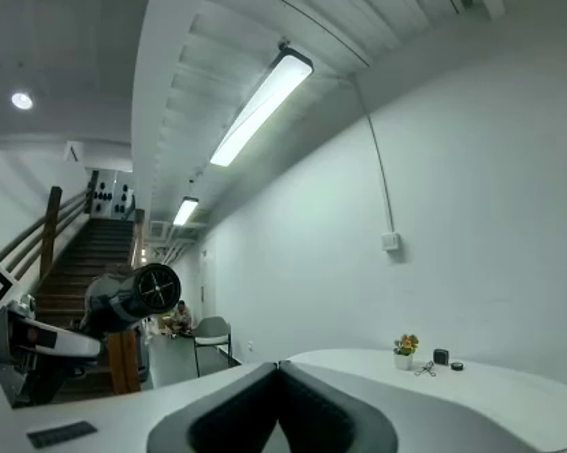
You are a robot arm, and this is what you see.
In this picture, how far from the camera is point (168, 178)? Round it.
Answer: 2.6 meters
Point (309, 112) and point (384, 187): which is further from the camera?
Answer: Point (309, 112)
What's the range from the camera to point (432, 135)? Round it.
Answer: 0.9 meters
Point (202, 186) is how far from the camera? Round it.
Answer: 2.9 meters
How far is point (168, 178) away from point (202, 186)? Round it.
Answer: 0.5 meters
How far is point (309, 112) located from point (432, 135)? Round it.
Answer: 1.1 meters
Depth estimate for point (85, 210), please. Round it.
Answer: 3.7 meters
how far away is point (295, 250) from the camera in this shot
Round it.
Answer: 1.7 meters
